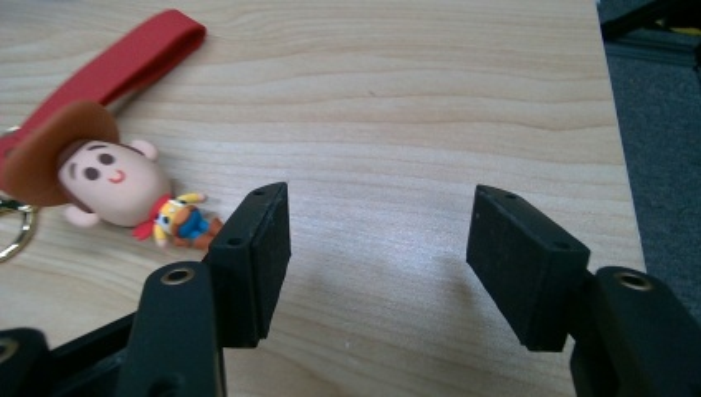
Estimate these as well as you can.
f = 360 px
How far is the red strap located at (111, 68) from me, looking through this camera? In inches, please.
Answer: 5.8 inches
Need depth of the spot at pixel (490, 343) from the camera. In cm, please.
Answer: 10.5 centimeters
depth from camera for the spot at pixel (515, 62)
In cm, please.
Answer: 16.0 centimeters
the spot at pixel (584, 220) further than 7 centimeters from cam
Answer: Yes
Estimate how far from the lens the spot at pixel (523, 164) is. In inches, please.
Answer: 5.3 inches
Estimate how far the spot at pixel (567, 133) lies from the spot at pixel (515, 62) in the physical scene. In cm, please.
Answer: 4.2 centimeters
